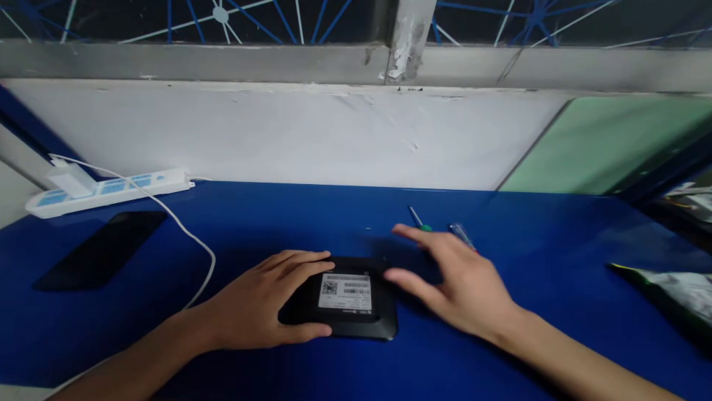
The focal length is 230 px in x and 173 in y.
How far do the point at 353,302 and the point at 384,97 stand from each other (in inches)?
14.56

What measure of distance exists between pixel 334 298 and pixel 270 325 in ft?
0.235

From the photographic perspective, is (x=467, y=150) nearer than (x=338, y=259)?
No

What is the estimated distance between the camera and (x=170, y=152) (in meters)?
0.432

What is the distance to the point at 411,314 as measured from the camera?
25.9cm

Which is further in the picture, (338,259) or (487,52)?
(487,52)

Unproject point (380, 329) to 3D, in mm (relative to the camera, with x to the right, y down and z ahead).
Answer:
(24, 172, 242)

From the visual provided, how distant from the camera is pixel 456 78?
430 mm

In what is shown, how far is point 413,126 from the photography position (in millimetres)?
390

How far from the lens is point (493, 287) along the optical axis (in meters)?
0.223

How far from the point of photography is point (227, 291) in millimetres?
233

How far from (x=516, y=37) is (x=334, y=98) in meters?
0.332

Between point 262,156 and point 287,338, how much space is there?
37.8 cm

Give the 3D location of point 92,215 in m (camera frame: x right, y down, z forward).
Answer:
(-0.506, 0.038, 0.403)

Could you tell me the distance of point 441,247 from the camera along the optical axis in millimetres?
220

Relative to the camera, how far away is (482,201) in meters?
0.531

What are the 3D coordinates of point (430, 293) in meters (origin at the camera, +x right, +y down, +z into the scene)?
(0.065, 0.109, 0.216)

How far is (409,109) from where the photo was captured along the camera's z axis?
0.365 m

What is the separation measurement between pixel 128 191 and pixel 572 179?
0.848 metres

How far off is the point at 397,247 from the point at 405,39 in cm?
40.9
